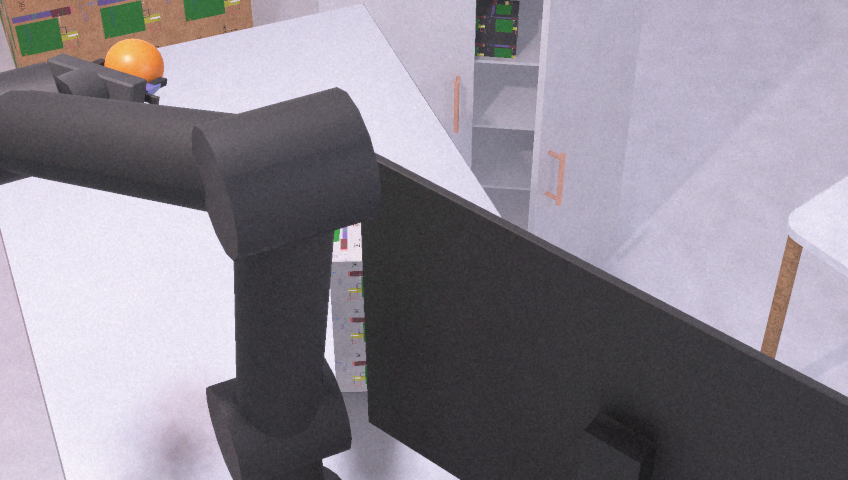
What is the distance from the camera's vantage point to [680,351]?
1.08 meters

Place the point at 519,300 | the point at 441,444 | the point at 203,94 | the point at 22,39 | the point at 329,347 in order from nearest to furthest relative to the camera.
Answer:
1. the point at 519,300
2. the point at 441,444
3. the point at 329,347
4. the point at 203,94
5. the point at 22,39

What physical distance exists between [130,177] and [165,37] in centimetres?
217.4

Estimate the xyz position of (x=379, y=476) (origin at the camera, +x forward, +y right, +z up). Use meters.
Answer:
(1.479, -0.046, -0.245)

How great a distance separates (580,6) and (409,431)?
1160mm

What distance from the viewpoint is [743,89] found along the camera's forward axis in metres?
3.38

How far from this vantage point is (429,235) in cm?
120.0

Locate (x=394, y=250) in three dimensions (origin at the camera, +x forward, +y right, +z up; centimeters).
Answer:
(124.5, -2.6, -0.9)

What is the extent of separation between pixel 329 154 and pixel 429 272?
28.1 centimetres

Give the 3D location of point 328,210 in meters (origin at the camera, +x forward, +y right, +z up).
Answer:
(0.982, -0.066, 0.020)

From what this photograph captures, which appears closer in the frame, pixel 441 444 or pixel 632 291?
pixel 632 291

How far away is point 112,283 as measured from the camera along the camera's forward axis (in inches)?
66.40

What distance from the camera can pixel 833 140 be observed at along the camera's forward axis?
10.635 feet

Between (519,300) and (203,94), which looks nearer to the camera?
(519,300)

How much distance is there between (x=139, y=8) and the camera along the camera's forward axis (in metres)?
3.12

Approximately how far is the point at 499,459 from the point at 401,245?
235mm

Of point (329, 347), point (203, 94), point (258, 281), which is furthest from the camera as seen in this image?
point (203, 94)

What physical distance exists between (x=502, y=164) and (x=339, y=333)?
147.4cm

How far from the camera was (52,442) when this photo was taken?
259.9 centimetres

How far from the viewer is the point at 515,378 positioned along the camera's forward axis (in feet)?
4.05

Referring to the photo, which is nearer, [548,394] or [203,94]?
[548,394]

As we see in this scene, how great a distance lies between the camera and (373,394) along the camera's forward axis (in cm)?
140.3

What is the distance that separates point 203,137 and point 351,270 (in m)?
0.48
